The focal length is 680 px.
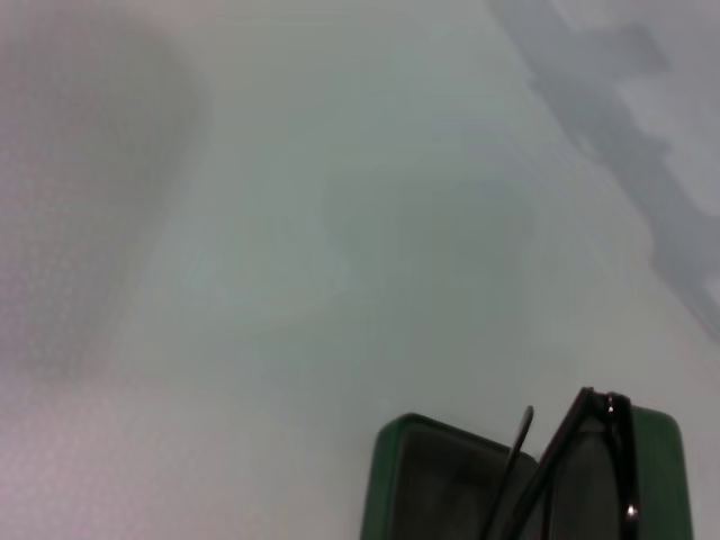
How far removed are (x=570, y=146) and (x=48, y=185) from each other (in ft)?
0.894

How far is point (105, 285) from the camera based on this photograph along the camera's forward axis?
22.0 cm

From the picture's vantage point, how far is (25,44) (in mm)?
240

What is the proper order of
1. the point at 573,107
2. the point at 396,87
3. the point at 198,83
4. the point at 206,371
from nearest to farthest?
the point at 206,371
the point at 198,83
the point at 396,87
the point at 573,107

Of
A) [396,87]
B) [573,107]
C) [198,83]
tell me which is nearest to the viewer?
[198,83]

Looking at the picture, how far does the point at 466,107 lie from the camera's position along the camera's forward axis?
352 millimetres

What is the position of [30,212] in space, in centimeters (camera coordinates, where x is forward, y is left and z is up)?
(21.7, 10.6, 1.9)

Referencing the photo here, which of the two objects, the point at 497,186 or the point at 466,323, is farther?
the point at 497,186

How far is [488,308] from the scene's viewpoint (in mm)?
301

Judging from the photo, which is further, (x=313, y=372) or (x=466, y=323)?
(x=466, y=323)

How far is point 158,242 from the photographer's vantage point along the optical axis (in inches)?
9.25

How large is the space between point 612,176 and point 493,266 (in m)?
0.123

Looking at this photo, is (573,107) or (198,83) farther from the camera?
(573,107)

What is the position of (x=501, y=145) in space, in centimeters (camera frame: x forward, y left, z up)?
(35.3, -6.9, 6.5)

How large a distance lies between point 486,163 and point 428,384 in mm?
128

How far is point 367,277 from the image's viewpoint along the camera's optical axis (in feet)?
0.901

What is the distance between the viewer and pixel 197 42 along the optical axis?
0.280 meters

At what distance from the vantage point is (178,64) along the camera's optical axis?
27.1 centimetres

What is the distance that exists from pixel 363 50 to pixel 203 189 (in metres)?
0.125

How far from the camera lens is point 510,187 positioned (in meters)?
0.343

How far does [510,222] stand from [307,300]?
124 millimetres

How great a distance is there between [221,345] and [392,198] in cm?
10.8

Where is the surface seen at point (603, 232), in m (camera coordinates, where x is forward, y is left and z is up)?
(0.364, -0.125, 0.021)
